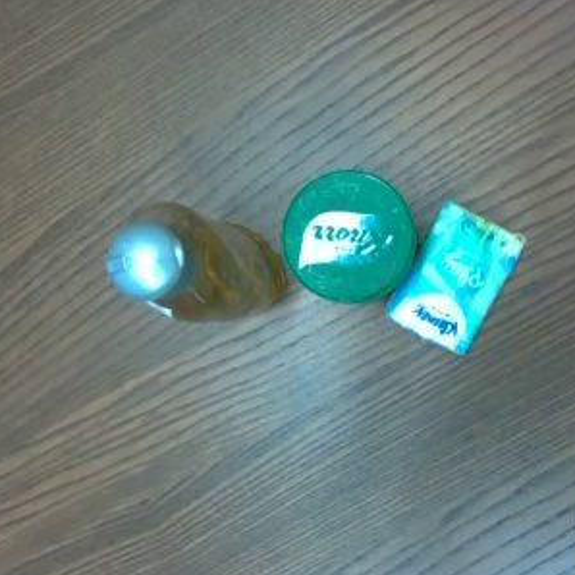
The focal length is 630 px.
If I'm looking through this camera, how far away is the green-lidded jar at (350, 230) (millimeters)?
Its depth is about 297 mm.
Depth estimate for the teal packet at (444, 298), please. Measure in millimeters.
Close to 347 mm.
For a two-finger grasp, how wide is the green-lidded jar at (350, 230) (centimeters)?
It measures about 6.3 cm.
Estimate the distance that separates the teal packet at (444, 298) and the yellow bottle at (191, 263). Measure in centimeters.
Around 16.5 cm, point to point.
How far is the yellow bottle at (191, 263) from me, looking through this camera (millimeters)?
240 mm or so.
